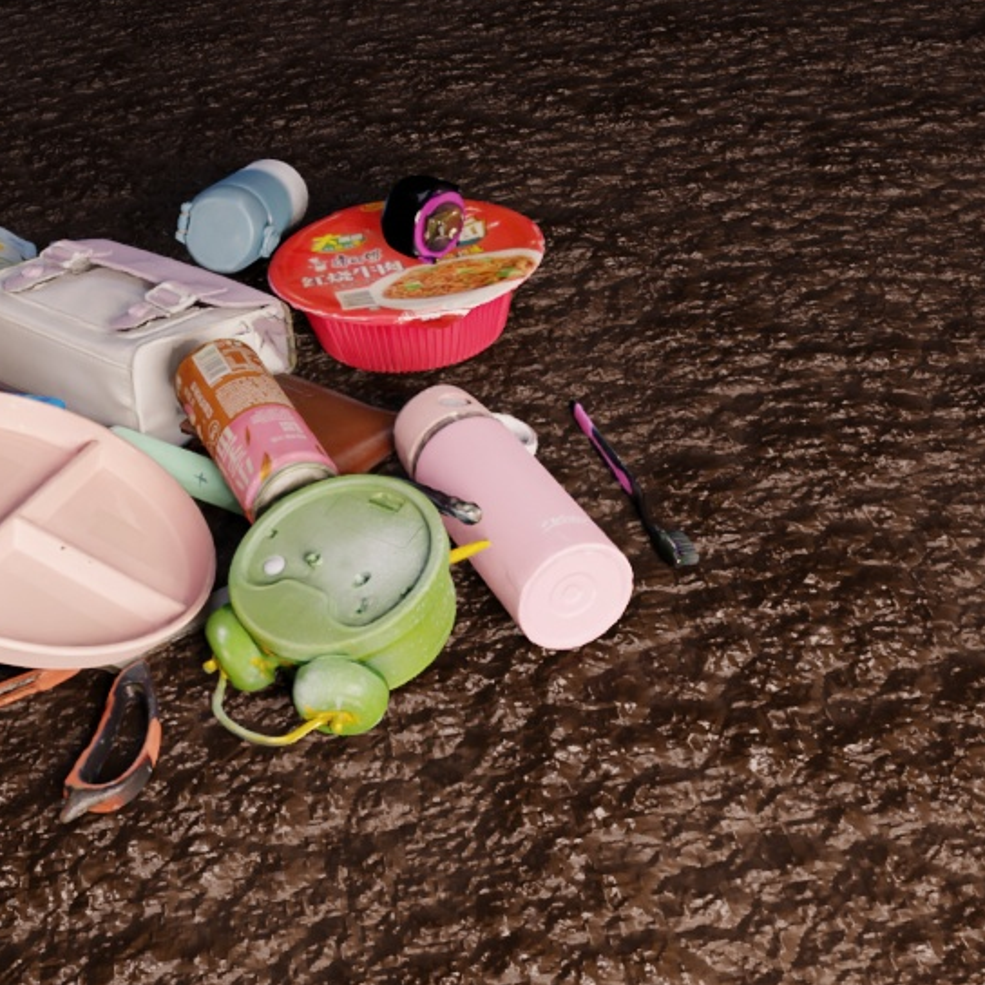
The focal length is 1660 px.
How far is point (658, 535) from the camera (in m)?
0.977
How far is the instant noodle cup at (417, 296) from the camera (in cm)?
117.1
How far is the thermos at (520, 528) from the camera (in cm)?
93.6
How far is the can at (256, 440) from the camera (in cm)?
98.1
